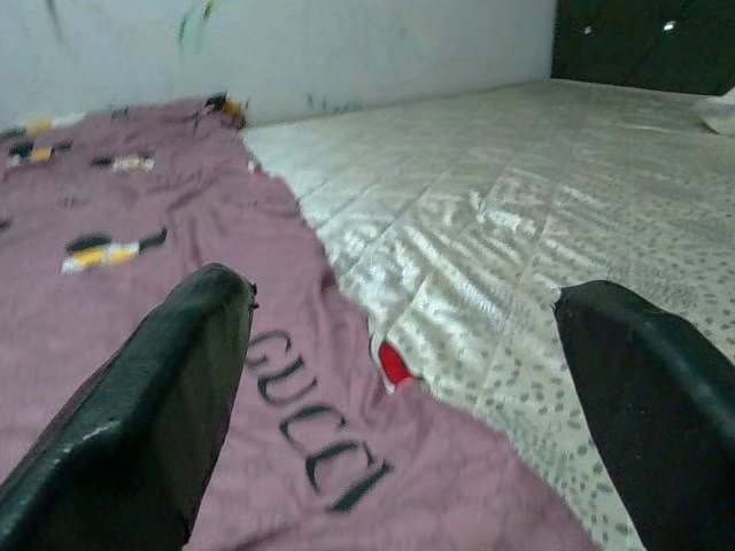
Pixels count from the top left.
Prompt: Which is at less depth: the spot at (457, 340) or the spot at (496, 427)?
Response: spot at (496, 427)

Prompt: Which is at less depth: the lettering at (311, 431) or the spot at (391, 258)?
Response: lettering at (311, 431)

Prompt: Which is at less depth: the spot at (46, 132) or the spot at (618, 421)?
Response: spot at (618, 421)

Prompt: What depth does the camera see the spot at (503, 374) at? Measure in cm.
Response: 36.4

